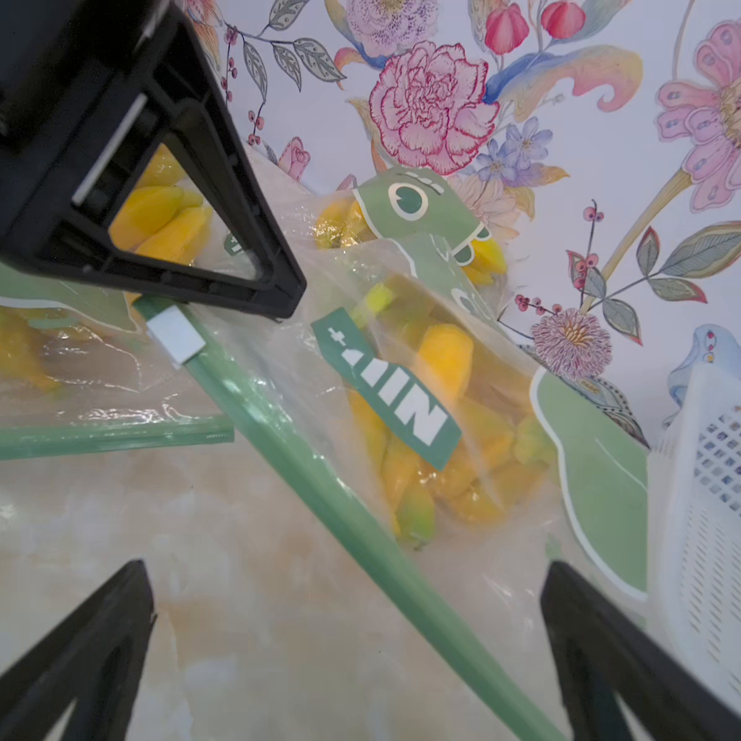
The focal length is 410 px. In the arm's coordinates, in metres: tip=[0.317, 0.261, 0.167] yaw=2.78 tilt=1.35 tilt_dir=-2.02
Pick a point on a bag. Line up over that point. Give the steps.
Bag: at (2, 364)
Going straight down, the gripper lands at: (233, 733)
Gap right in the picture ~ -0.180 m
Gap up in the picture ~ 0.152 m
Picture right, in the arm's axes = (cos(yaw), sin(yaw)) = (cos(2.78), sin(2.78)) = (-0.935, 0.354)
Picture up, in the arm's axes = (-sin(yaw), cos(yaw)) = (-0.354, -0.935)
Move = gap right * picture right + gap up * picture up = -0.180 * (-0.935, 0.354) + 0.152 * (-0.354, -0.935) = (0.114, -0.206) m
New position = tip + move = (0.317, 0.261) + (0.114, -0.206) = (0.431, 0.055) m
Length of the move = sqrt(0.114**2 + (-0.206)**2) = 0.235 m
Lined up before the move (within 0.02 m)? 0.235 >= 0.02, so no
